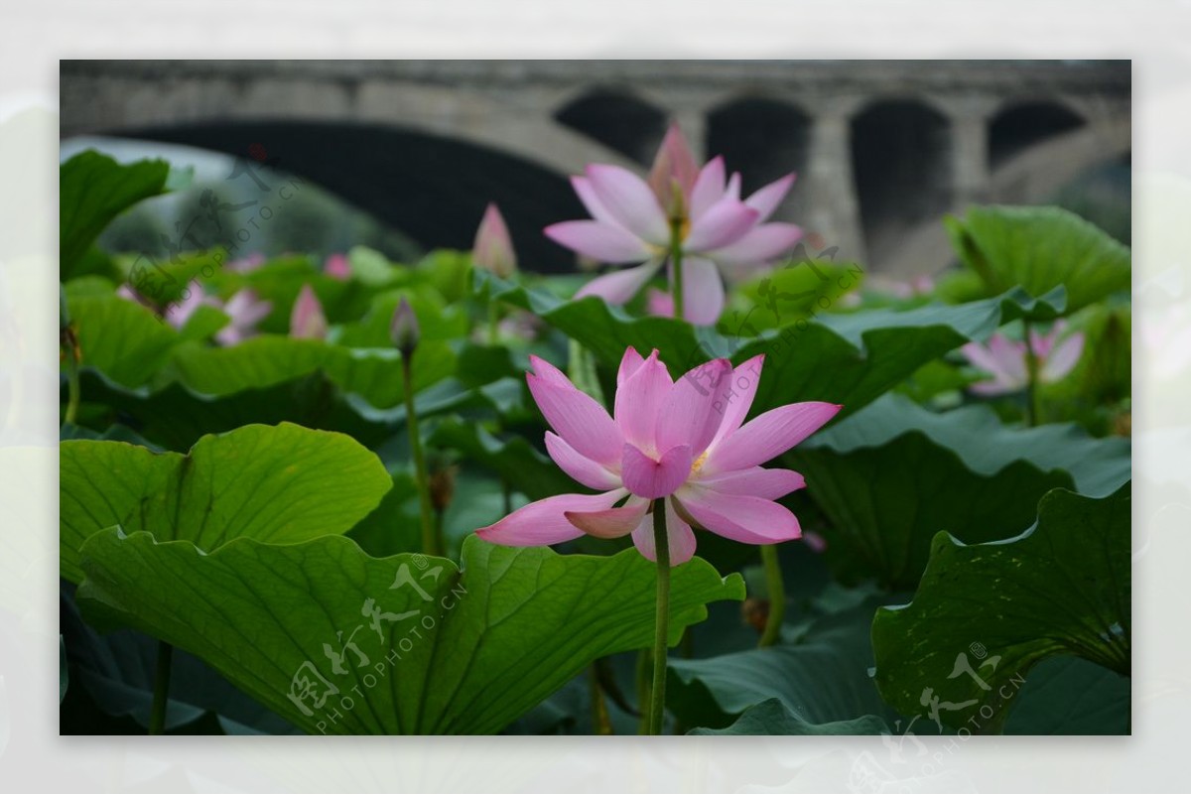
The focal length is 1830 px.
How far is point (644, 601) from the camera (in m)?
1.217
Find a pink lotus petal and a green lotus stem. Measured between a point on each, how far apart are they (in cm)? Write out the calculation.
Pink lotus petal: pixel (547, 519), depth ≈ 110.3 cm
Green lotus stem: pixel (661, 619), depth ≈ 111.0 cm
Gap in the image plane ≈ 9.2 cm
Depth gap = 111.0 − 110.3 = 0.7 cm
Total distance = √(gap in the image plane² + depth gap²) = √(9.2² + 0.7²) = 9.2 cm
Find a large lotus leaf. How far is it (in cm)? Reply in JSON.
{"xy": [388, 623], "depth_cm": 120.8}
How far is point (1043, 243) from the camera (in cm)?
166.3
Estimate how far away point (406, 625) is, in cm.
119.9
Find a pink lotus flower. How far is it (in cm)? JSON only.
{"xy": [666, 459], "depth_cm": 107.7}
